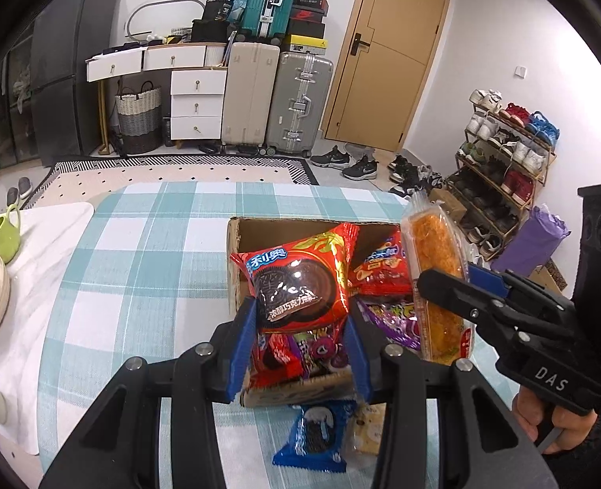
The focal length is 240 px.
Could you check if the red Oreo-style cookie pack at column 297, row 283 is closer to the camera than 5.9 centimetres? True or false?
False
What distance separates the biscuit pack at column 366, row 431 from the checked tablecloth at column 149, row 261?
About 39 centimetres.
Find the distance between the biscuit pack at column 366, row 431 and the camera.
21 centimetres.
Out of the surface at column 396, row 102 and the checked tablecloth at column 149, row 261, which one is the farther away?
The surface at column 396, row 102 is the farther one.
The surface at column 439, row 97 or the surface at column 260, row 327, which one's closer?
The surface at column 260, row 327 is closer to the camera.
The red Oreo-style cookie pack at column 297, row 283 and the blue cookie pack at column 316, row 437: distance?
About 20 centimetres, straight-line.
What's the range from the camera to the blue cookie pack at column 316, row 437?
The depth is 19 centimetres.
